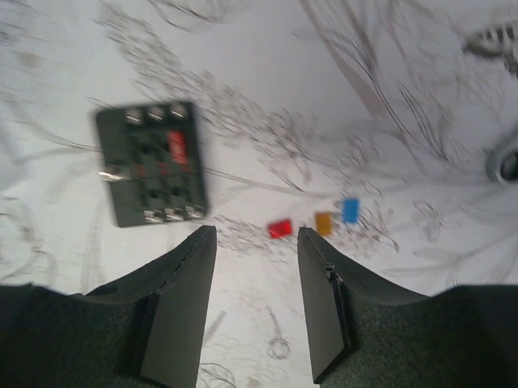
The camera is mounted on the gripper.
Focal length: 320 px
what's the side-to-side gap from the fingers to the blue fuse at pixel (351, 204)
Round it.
3 inches to the right
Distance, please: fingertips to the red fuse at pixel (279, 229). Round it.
4 inches
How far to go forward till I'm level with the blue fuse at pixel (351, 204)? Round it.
3 inches
